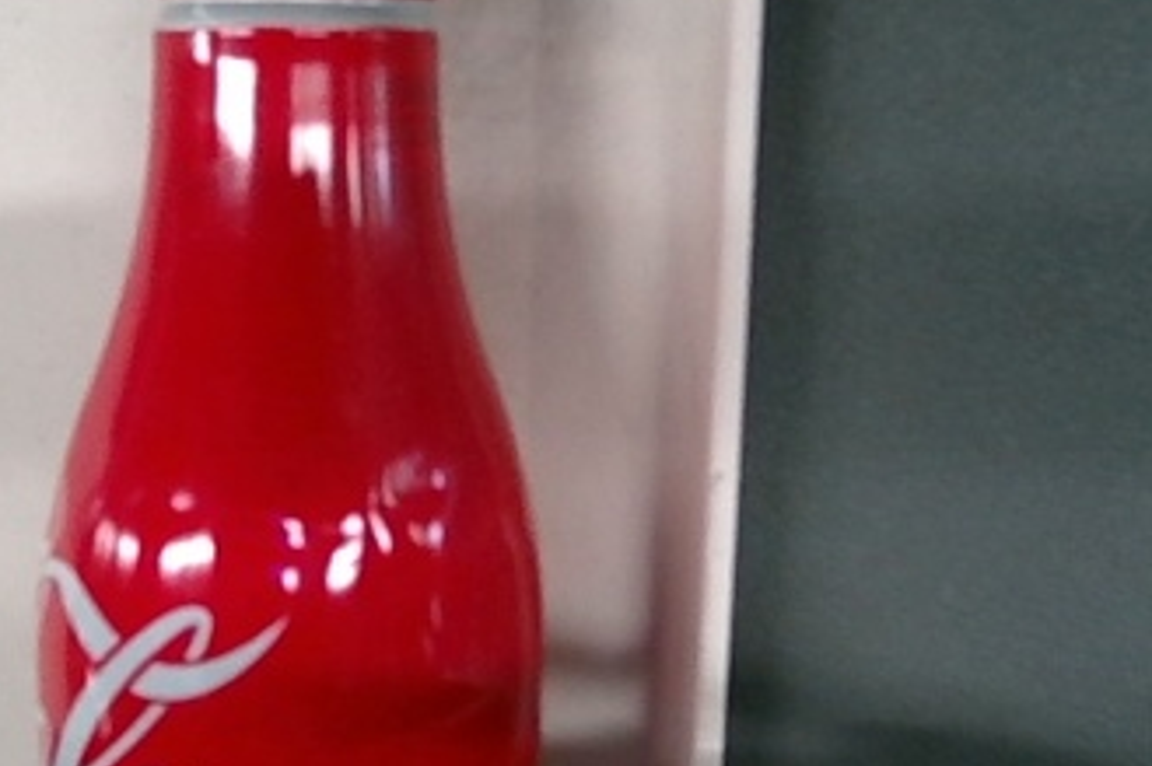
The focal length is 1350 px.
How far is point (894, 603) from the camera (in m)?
0.16
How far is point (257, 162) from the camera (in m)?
0.13
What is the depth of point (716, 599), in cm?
16.2
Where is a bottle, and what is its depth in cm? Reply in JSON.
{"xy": [288, 610], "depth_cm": 12.3}
